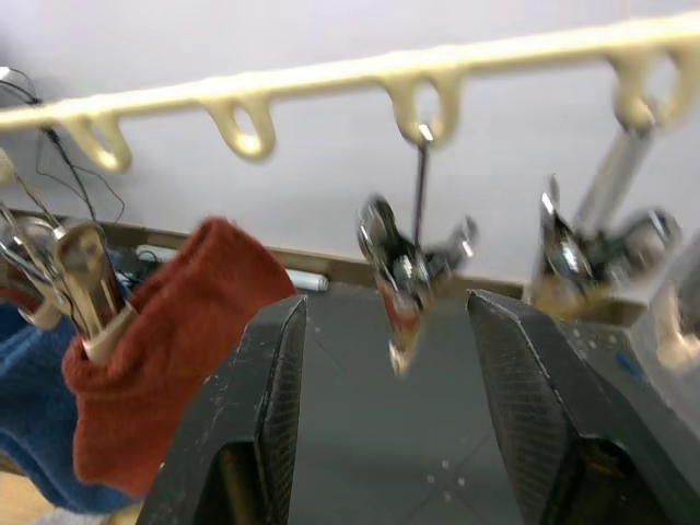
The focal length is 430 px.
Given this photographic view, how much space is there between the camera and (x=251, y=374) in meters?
0.069

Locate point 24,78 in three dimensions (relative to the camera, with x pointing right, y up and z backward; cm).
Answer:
(-67.9, 37.9, -86.9)

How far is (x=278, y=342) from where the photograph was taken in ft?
0.249

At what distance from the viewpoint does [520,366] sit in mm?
76

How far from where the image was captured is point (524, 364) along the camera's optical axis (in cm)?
7.4

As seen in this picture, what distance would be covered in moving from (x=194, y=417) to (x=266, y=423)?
1.2 centimetres

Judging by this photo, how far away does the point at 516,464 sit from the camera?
7.8cm

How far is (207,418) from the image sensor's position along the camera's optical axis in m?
0.063

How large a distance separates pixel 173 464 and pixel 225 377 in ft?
0.050

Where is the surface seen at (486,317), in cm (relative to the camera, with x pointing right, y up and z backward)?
(3.0, -1.3, -9.4)

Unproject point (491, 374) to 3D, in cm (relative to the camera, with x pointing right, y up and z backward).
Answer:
(3.0, -2.5, -9.3)

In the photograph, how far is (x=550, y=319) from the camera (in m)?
0.081

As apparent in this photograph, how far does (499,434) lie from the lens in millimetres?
88

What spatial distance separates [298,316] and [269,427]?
0.096ft

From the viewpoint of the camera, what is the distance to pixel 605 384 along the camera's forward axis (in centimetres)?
6.7
